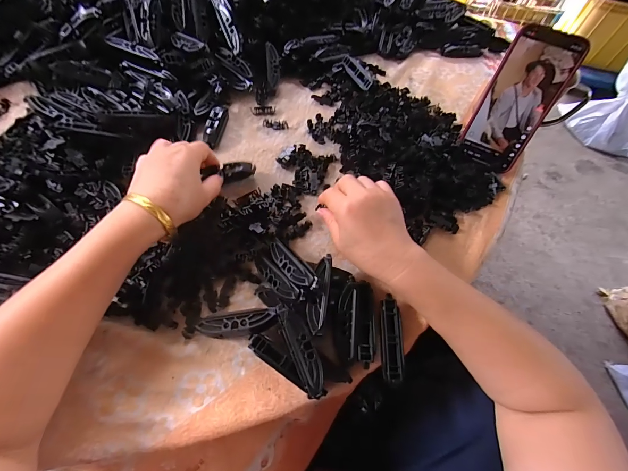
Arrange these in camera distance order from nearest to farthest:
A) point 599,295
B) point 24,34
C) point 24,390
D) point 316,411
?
point 24,390 < point 316,411 < point 24,34 < point 599,295

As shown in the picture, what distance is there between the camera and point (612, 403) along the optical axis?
969 millimetres

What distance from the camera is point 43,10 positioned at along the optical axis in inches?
16.22

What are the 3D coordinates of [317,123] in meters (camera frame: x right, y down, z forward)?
(0.005, -0.155, 0.415)

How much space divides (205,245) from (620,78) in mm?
1445

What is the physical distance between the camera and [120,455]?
243mm

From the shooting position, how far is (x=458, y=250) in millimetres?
352

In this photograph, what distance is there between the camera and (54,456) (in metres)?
0.240

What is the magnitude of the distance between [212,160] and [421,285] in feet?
0.862

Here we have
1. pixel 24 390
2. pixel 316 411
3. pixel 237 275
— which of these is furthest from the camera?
pixel 316 411

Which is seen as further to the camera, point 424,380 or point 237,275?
point 424,380

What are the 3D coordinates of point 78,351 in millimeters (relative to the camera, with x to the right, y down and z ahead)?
(-196, 96, 251)

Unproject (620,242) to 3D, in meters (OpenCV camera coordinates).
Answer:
(0.968, 0.021, 0.949)

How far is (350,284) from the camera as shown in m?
0.288

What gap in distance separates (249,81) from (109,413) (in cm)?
40.4

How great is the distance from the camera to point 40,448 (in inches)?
9.39

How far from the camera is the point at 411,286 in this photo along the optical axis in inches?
11.34

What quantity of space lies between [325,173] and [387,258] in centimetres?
15.5

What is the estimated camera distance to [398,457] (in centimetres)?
37.6

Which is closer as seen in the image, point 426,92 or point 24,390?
point 24,390

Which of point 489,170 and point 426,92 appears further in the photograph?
point 426,92

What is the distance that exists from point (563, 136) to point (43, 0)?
5.082 ft

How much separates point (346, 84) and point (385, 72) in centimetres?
7.3
